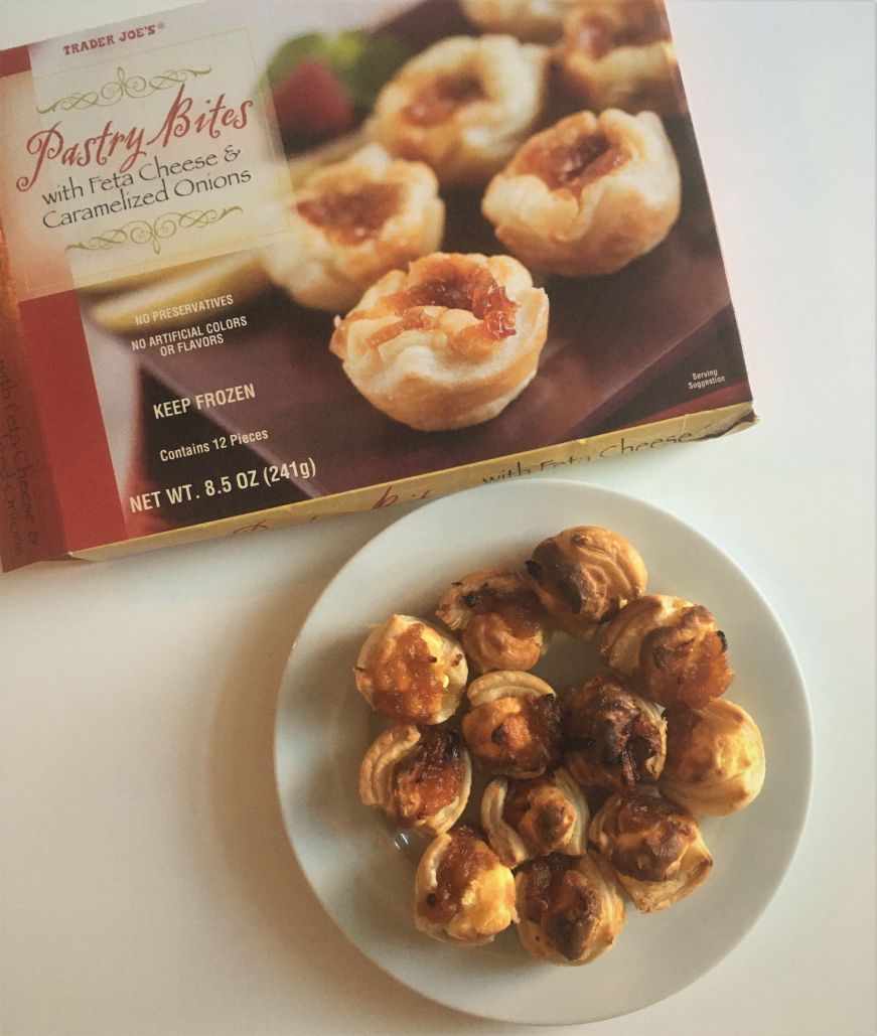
Estimate the plate rim located at (708, 545)'s real width, not how big it looks in the image. No need to be exact.
Somewhere near 0.20 m.
Do you know how wide the white ceramic plate located at (391, 858) is? No need to be exact.
My estimate is 0.20 m.
Range to the white ceramic plate located at (391, 858)? No need to be exact.
Roughly 0.51 m.
What distance separates the white ceramic plate located at (391, 858) from the plate rim located at (708, 545)? No need to be exact.
About 0.17 m, straight-line.
